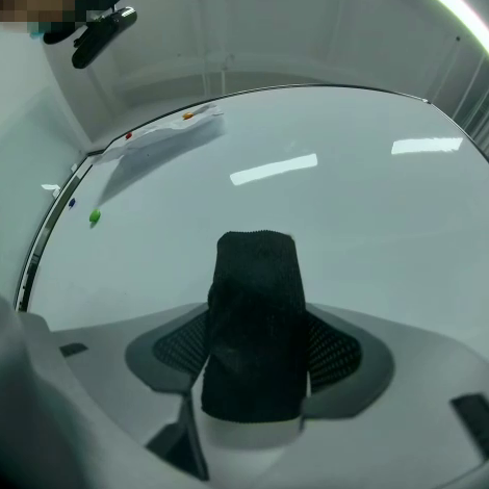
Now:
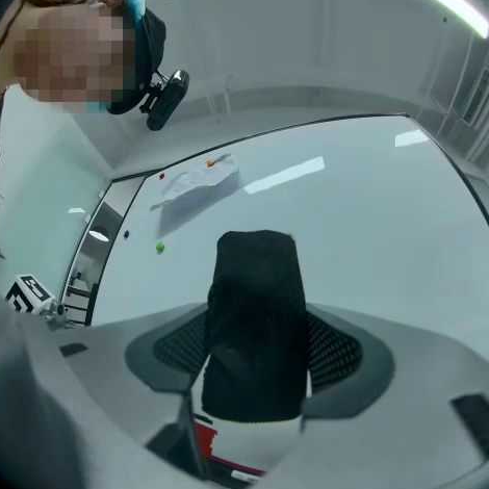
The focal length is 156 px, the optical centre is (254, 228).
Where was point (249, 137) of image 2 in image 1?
[242, 93]
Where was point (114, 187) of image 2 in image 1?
[89, 160]
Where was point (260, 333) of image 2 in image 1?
on the gripper
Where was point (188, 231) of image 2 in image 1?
[133, 192]
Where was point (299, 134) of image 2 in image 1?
[307, 92]
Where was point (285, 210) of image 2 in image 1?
[291, 160]
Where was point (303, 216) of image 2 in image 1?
[323, 170]
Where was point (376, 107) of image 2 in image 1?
hidden
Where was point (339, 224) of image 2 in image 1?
[386, 187]
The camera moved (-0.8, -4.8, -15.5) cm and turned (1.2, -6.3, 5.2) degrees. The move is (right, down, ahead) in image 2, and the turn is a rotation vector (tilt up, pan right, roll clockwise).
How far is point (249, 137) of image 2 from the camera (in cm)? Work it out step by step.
Same point in image 1: (242, 93)
Lens distortion: too large to triangulate
Depth by eye ≈ 55.1 cm
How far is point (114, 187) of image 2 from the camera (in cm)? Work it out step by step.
Same point in image 1: (89, 160)
Lens distortion: too large to triangulate
Depth by eye ≈ 154.7 cm
